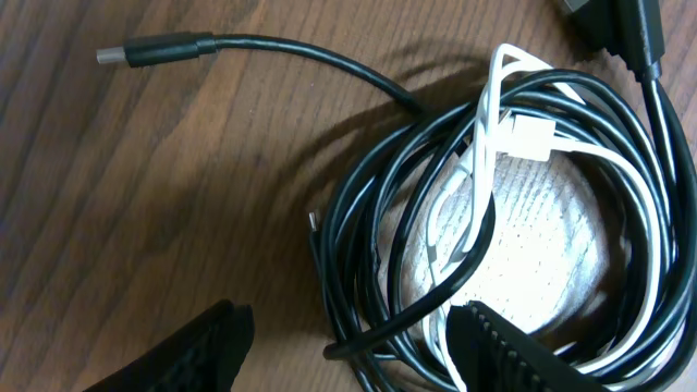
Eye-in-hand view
* **finger-to-black plug seen at (618,23) gap:** 13.4 cm
